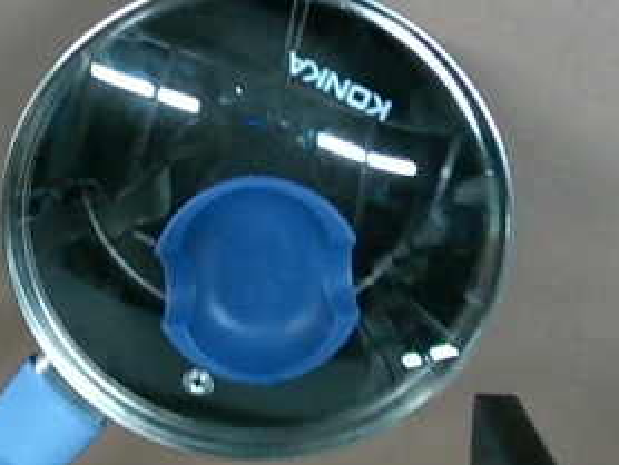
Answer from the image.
1. Is the strip of image to the left of the blue handle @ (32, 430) narrower than the strip to its right?
[A] no
[B] yes
B
2. If the image were rotated 180 degrees, which side would the blue handle be on, left or right?
[A] left
[B] right
B
3. If the photo is rotated 90 degrees clockwise, which ends up farther left: the blue knob or the blue handle?
[A] the blue handle
[B] the blue knob
A
